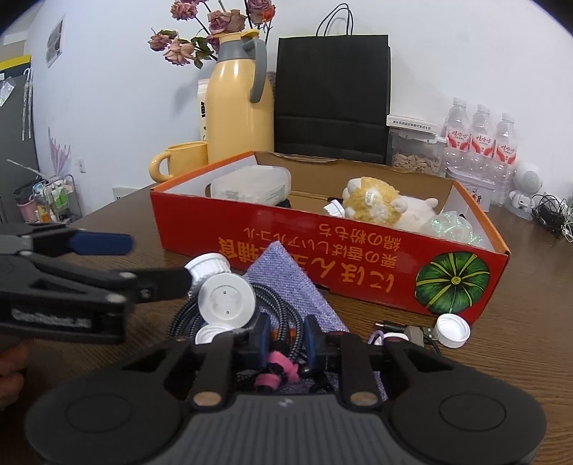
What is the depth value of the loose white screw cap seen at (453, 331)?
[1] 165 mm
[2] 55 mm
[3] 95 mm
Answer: [1]
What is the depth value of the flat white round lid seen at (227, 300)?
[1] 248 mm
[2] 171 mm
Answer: [2]
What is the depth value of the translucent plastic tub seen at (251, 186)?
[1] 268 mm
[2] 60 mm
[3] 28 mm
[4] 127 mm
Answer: [1]
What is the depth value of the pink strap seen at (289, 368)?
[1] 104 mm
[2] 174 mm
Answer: [1]
